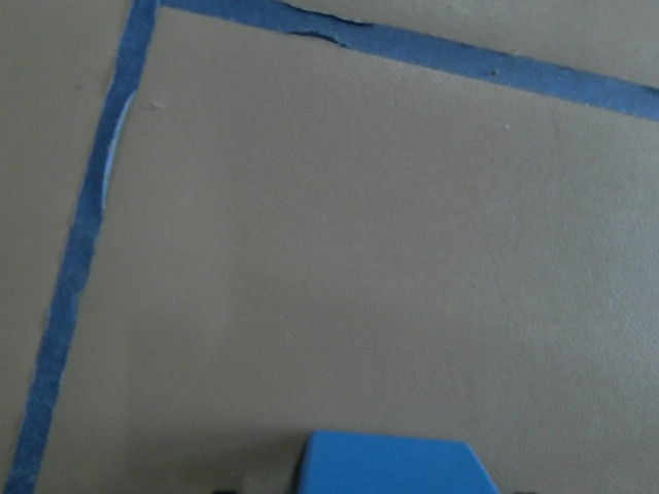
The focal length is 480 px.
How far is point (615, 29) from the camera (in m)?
0.149
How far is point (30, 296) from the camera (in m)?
0.154
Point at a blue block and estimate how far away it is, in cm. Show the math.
Position in the image: (344, 462)
Opposite edges: (303, 462), (480, 462)
Span in pixels = 480 - 303 = 177 px
Real span ≈ 5.1 cm
Depth = focal length · real span / span in pixels = 480 · 5.1 / 177 = 13.8 cm
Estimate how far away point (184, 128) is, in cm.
15.3
